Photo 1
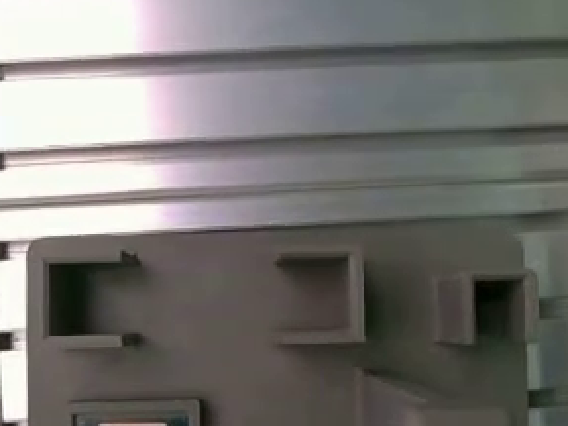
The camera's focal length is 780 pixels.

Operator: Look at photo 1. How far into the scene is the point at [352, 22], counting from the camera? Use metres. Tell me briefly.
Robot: Measured from the camera, the point at [352, 22] is 0.362 m away.
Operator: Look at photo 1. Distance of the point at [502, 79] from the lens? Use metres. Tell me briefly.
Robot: The depth of the point at [502, 79] is 0.363 m.
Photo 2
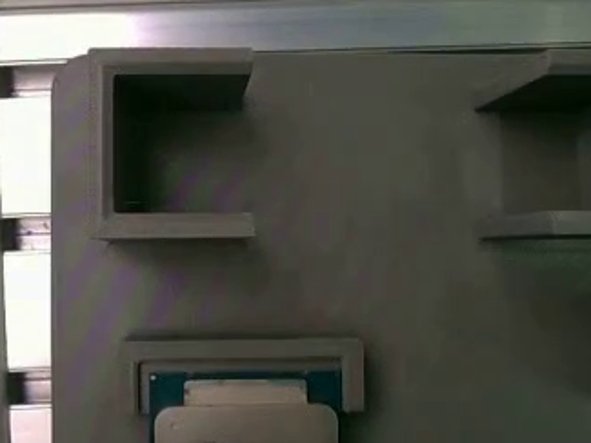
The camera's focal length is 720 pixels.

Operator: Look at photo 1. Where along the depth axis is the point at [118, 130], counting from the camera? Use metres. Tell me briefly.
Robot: Seen from the camera, the point at [118, 130] lies at a depth of 0.351 m.
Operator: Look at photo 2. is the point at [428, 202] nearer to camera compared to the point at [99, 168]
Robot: no
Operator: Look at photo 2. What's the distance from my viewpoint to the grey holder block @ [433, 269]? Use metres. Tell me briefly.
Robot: The depth of the grey holder block @ [433, 269] is 0.190 m.
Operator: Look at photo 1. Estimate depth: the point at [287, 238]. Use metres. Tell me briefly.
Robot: The depth of the point at [287, 238] is 0.344 m.
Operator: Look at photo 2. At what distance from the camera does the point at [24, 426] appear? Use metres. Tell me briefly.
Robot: The range from the camera to the point at [24, 426] is 0.179 m.
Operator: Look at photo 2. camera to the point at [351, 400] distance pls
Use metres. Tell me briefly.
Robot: The point at [351, 400] sits 0.172 m from the camera.
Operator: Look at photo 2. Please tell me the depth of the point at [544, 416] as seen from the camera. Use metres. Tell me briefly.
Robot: The point at [544, 416] sits 0.193 m from the camera.
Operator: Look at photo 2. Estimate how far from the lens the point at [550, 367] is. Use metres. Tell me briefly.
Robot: The estimated depth of the point at [550, 367] from the camera is 0.193 m.
